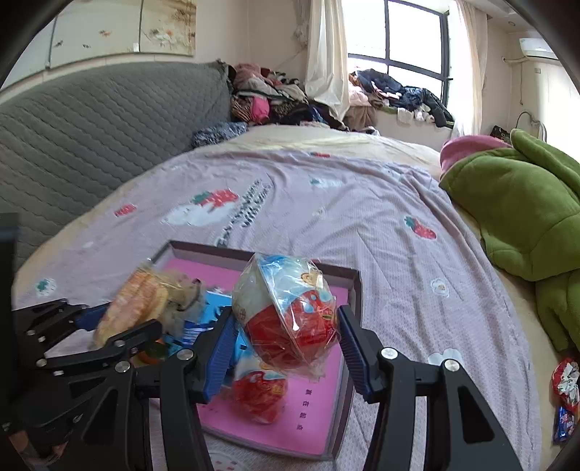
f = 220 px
**Question:** Do you think the red-and-white wrapped egg toy at pixel (290, 312) or the spot at pixel (360, 108) is closer to the camera?
**Answer:** red-and-white wrapped egg toy at pixel (290, 312)

**Question:** Camera-to-spot at pixel (418, 166) range in millimeters? Number only.
**Answer:** 767

**Question:** The spot at pixel (314, 163) vs the spot at pixel (301, 415): is the first one nearer the camera?
**Answer:** No

**Question:** what depth is the spot at pixel (326, 424) at
(in millimeters) Number only.
**Answer:** 160

**Question:** What distance separates the spot at pixel (242, 380) from the camera in millimeters? Number only.
**Answer:** 156

